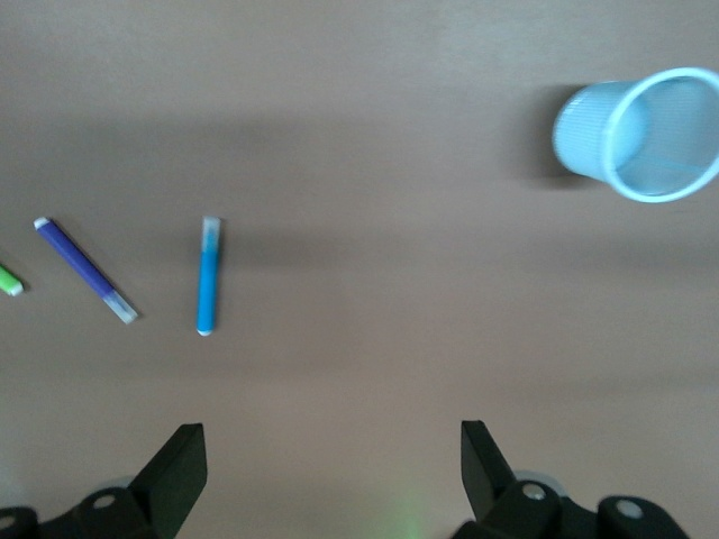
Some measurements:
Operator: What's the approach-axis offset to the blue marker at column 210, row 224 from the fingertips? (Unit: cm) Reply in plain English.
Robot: 27.5 cm from the fingertips.
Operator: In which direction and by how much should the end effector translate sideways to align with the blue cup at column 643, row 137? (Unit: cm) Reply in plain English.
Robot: About 25.7 cm right, I think.
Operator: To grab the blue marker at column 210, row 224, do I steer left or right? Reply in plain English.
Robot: I'd say left.
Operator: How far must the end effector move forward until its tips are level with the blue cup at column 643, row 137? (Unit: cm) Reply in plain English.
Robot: 22.7 cm.
